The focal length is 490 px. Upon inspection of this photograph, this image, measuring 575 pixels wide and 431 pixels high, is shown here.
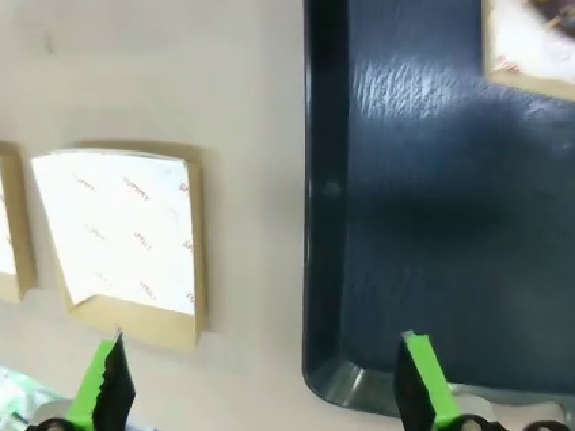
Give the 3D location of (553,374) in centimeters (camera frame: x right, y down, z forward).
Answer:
(17.8, 10.5, 28.4)

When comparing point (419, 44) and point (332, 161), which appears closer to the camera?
point (419, 44)

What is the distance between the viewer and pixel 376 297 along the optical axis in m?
0.309

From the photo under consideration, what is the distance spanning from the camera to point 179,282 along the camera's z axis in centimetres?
36.2

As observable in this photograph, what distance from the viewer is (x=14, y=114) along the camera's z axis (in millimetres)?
371

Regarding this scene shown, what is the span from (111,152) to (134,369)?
19.9 cm

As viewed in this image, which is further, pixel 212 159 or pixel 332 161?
pixel 212 159

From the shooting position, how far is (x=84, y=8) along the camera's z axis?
1.044 ft

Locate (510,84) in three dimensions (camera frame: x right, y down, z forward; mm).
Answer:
(108, -62, 214)

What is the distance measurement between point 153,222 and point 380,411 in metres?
0.208

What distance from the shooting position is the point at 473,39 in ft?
0.804

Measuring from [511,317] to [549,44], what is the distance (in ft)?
0.545

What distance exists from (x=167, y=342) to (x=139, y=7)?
24.7 centimetres

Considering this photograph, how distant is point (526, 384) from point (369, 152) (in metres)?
0.188

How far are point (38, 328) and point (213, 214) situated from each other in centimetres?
25.5

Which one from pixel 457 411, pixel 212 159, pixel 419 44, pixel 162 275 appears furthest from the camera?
pixel 162 275

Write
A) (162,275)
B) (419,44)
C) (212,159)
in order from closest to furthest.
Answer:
(419,44) → (212,159) → (162,275)

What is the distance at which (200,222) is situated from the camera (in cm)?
33.8

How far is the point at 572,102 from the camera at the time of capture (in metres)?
0.235

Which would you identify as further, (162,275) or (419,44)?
(162,275)

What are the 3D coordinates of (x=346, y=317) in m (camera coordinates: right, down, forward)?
(0.040, 0.068, 0.321)

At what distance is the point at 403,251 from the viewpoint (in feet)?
0.966

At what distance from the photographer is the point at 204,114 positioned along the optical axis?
0.314 m
